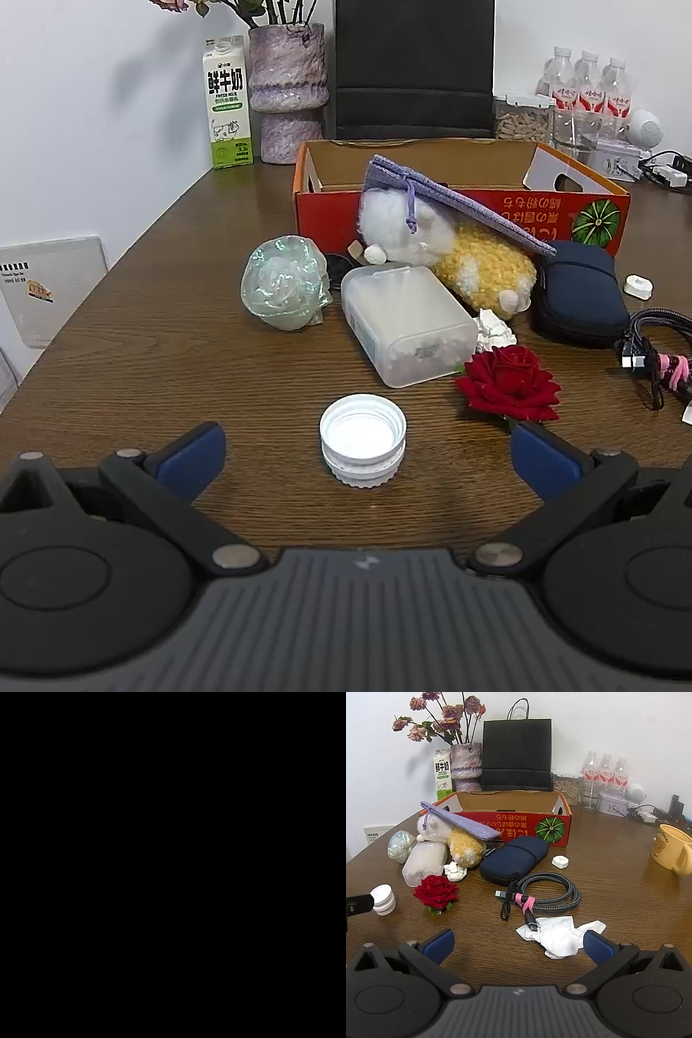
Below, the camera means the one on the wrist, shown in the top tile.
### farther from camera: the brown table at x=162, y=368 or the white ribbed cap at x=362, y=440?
The brown table

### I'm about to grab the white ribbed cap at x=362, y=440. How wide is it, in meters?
Approx. 0.041 meters

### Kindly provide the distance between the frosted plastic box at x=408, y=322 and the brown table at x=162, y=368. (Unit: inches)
Approx. 6.9 inches

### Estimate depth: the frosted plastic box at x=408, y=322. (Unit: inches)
Approx. 10.5 inches

